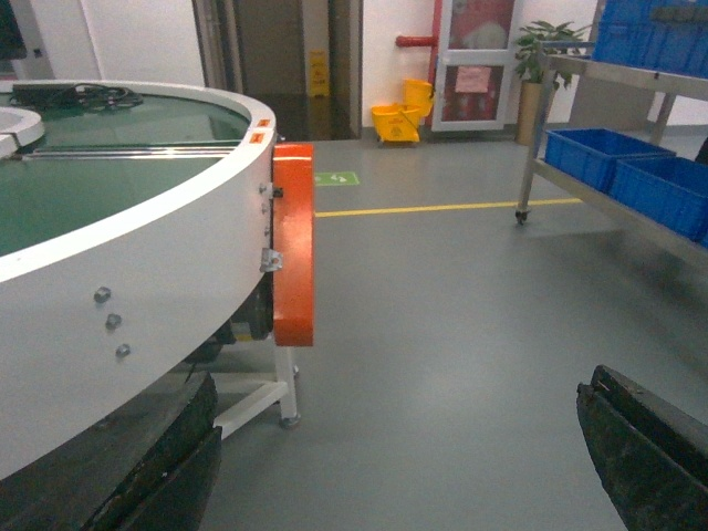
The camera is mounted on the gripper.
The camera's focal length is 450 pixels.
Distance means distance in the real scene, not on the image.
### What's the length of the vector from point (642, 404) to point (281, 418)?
~1.40 meters

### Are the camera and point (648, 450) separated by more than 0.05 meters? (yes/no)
yes

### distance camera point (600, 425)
~0.10 meters

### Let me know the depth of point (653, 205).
~1.73 meters

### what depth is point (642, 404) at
~0.09 meters

